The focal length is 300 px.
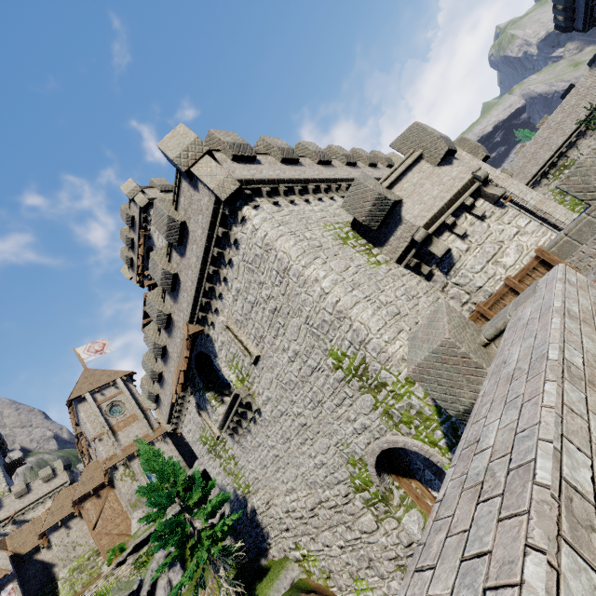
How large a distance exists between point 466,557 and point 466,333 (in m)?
5.14

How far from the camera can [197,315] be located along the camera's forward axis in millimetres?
15047

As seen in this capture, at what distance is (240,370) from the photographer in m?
14.5

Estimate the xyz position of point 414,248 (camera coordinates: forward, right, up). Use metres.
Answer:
(11.68, 4.58, 1.95)

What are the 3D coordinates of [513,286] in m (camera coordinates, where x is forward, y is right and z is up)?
(8.92, 6.45, 0.35)

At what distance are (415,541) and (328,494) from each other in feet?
12.4

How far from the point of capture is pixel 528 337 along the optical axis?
356 cm

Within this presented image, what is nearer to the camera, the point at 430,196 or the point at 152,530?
the point at 430,196

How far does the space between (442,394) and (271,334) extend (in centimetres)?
728

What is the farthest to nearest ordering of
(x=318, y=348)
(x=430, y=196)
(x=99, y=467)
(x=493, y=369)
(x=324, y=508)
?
(x=99, y=467) > (x=324, y=508) > (x=430, y=196) > (x=318, y=348) > (x=493, y=369)

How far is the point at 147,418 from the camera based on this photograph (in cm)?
3516

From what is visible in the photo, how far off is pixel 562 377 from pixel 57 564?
4691cm

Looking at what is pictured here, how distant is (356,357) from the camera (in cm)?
963

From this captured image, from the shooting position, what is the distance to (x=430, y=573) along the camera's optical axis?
5.52ft

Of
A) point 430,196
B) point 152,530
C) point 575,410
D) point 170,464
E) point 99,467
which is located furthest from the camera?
point 99,467

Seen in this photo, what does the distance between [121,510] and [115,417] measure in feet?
30.4

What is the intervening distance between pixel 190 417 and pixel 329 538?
12.0 metres

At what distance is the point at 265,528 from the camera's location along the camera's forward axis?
16.6 meters

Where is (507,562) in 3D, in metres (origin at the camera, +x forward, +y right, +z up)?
(1.32, 0.93, -1.18)

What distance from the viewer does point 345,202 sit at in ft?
40.2

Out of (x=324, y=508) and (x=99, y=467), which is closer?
(x=324, y=508)

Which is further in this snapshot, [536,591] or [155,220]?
[155,220]

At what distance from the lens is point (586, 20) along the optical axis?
2930 centimetres
